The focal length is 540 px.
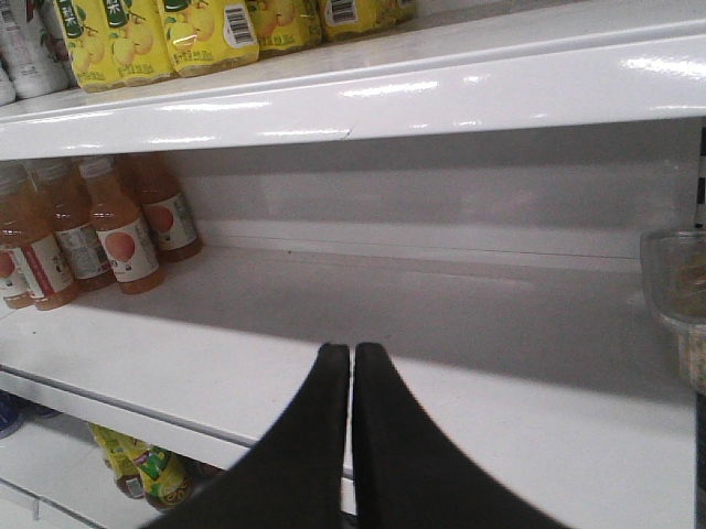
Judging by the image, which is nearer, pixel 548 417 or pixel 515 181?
pixel 548 417

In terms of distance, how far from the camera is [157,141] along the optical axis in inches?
13.39

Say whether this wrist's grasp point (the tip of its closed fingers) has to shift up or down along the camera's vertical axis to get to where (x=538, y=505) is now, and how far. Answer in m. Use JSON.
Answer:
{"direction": "down", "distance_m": 0.145}

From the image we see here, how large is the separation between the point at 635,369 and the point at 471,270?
0.240m

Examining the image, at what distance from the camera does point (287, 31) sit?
1.462 ft

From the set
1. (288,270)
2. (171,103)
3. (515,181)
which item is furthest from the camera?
(288,270)

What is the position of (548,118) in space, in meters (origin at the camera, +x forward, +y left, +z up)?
(0.219, -0.078, 0.052)

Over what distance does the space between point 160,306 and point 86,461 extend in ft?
1.205

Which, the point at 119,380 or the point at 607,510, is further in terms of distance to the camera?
the point at 119,380

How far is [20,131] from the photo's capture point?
415mm

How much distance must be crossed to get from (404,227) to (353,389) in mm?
621

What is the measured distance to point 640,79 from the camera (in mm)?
200

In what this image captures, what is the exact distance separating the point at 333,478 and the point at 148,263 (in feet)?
2.585

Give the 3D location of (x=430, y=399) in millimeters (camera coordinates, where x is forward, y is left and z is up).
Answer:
(492, -69, -137)

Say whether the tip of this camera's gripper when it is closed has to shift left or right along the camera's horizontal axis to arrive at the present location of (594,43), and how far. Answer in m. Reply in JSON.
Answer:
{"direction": "right", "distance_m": 0.090}

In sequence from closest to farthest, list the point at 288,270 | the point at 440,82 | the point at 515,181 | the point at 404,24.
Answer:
1. the point at 440,82
2. the point at 404,24
3. the point at 515,181
4. the point at 288,270

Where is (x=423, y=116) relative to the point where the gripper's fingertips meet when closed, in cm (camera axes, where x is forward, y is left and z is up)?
(12.5, -3.1, 8.9)

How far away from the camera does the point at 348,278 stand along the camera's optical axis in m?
0.738

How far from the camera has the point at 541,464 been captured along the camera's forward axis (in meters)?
0.405

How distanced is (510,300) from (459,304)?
56mm

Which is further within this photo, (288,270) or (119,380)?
(288,270)

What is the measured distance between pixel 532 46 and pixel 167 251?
757mm

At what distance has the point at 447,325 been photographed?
0.595m

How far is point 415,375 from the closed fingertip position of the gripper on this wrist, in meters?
0.422

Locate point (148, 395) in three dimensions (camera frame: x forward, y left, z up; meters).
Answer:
(0.579, 0.217, -0.156)

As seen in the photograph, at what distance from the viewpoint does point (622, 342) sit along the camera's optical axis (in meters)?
0.516

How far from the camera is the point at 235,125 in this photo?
0.304 meters
